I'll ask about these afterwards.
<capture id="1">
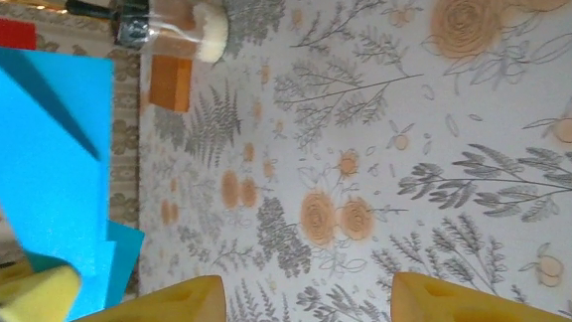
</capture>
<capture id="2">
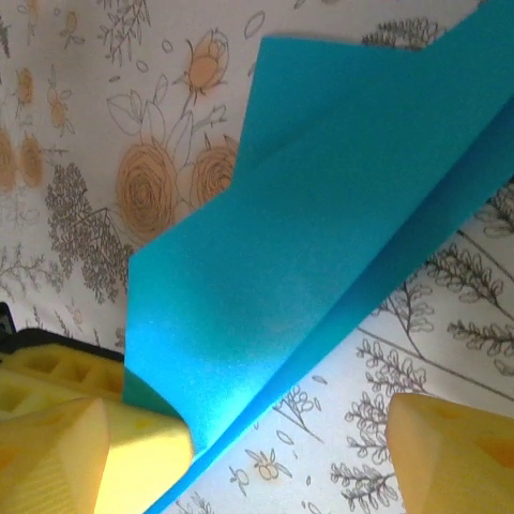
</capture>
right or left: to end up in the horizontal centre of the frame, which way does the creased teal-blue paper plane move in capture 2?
left
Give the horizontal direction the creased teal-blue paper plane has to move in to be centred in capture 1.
right
